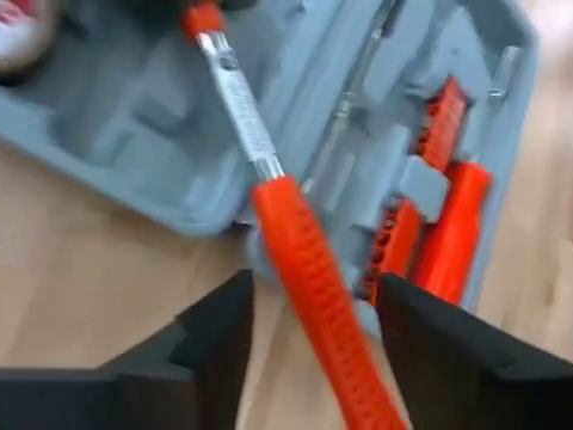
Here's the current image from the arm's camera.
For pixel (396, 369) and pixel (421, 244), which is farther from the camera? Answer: pixel (421, 244)
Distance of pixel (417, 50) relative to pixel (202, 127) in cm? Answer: 11
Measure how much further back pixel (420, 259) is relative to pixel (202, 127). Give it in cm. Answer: 5
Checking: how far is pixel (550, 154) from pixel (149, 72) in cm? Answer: 28
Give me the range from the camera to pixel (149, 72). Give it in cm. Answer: 13
